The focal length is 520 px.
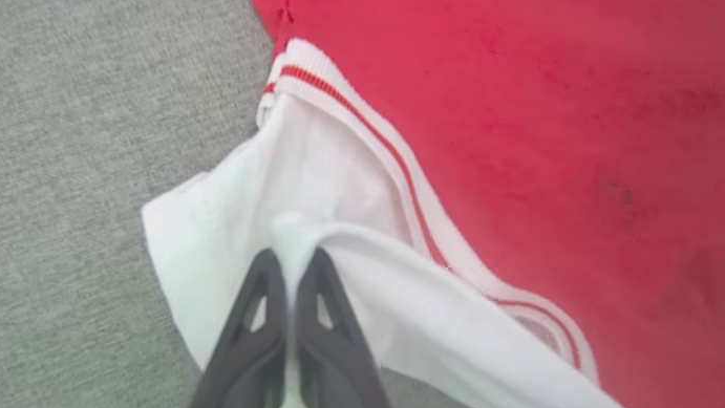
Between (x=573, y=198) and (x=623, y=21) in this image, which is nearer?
(x=573, y=198)

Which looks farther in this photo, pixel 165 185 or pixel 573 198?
pixel 573 198

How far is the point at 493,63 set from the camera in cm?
17.5

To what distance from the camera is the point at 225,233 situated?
0.130 metres

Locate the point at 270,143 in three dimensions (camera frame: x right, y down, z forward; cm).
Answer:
(-2.5, -1.6, 13.6)

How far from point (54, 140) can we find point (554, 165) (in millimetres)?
151

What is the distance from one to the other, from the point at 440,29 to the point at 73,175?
12.1 cm

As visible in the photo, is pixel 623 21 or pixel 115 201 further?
pixel 623 21

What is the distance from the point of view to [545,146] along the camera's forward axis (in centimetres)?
17.4

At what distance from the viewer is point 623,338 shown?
161 mm

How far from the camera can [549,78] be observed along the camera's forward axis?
18.0 centimetres

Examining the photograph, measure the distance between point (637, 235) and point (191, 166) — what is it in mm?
143

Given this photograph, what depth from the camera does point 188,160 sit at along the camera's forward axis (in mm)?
139

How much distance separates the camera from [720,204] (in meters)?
0.186

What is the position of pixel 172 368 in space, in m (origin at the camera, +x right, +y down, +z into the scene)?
(-0.050, 0.043, 0.129)

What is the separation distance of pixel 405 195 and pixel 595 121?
7.7cm

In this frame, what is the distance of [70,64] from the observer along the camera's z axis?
13.6 cm

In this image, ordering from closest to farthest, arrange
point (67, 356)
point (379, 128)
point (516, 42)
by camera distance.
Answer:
point (67, 356) < point (379, 128) < point (516, 42)

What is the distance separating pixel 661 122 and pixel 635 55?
0.026 metres

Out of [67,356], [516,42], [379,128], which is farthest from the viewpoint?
[516,42]

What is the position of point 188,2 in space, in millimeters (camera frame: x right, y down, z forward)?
(-52, -60, 149)

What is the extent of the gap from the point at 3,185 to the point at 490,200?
0.139 m

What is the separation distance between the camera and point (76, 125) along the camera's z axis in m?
0.133
